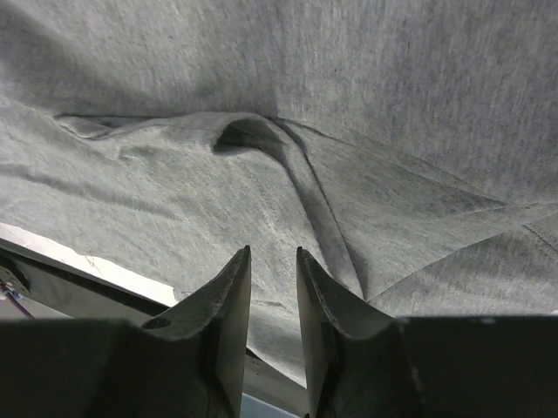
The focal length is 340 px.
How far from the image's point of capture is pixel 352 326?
2.75 inches

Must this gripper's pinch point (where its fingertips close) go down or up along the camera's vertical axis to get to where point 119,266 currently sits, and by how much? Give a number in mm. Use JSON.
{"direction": "down", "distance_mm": 28}

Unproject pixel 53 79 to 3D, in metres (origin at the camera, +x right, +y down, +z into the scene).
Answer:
(-0.100, -0.058, 0.151)

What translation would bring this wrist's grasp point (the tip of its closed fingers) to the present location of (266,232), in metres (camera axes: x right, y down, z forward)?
(-0.004, -0.009, 0.021)

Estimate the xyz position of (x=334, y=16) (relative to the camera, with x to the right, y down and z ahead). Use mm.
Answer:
(18, -62, 108)

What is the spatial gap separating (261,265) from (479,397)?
0.158m

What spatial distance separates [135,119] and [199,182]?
41 mm

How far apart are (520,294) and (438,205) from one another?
5.6cm

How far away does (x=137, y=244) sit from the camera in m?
0.264

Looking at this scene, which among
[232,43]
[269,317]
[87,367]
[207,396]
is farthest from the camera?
[269,317]

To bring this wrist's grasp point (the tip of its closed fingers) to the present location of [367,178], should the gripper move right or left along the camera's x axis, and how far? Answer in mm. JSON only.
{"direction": "right", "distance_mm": 40}

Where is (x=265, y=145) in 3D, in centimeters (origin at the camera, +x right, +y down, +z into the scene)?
(-0.5, -2.7, 14.3)

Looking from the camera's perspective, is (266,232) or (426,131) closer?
(426,131)

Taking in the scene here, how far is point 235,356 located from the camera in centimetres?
9.6

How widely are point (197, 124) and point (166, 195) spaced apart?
55mm

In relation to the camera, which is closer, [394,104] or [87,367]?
[87,367]

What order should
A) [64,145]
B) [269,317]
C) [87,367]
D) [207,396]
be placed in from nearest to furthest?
[87,367] → [207,396] → [64,145] → [269,317]

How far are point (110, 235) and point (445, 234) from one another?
237 mm

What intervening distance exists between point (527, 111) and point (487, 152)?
0.61 inches

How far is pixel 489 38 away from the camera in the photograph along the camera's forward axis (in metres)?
0.097

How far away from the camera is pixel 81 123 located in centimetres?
14.4

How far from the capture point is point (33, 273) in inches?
16.38

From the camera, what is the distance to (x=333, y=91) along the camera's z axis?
12.4cm

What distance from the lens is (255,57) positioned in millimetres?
126

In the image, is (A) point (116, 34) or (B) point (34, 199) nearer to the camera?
(A) point (116, 34)

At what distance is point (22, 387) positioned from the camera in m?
0.030

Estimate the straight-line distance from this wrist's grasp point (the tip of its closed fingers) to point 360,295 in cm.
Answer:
6.7
